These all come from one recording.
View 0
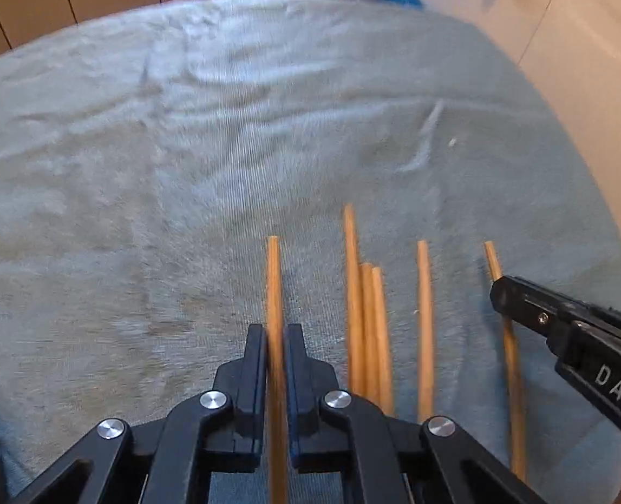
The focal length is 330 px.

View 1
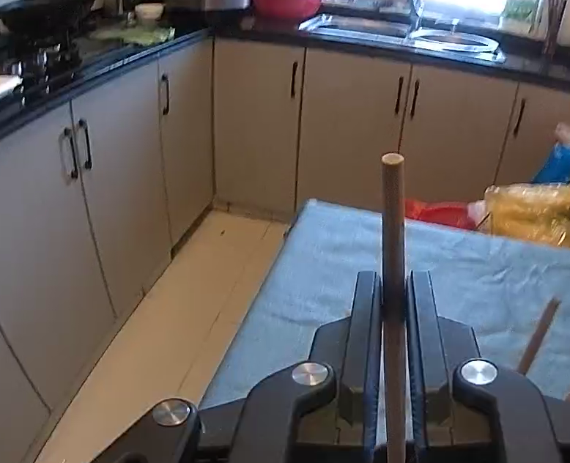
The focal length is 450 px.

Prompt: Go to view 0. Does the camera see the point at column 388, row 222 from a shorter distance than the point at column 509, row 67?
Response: Yes.

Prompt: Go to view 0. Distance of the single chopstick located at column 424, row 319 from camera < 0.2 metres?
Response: Yes.

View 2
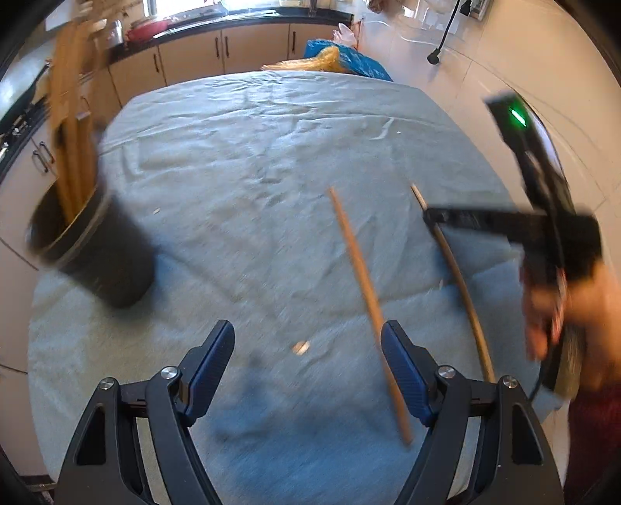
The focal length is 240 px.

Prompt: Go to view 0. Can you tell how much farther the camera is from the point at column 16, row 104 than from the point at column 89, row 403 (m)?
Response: Approx. 0.076 metres.

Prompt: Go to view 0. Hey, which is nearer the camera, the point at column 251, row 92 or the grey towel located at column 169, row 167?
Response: The grey towel located at column 169, row 167.

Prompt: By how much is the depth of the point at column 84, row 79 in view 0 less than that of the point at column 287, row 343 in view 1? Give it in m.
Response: 0.236 metres.

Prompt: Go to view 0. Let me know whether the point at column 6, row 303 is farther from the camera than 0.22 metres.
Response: No.

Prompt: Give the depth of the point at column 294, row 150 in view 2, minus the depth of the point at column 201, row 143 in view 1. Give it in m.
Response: -1.412 metres.

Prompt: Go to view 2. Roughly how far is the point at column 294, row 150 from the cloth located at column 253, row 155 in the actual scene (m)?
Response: Approx. 0.048 metres.

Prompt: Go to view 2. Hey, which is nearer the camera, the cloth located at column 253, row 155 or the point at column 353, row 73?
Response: The cloth located at column 253, row 155.

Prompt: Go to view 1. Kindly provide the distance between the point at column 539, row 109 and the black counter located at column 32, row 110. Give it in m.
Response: Approx. 1.469 metres.

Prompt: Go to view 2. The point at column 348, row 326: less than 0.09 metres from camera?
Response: No.

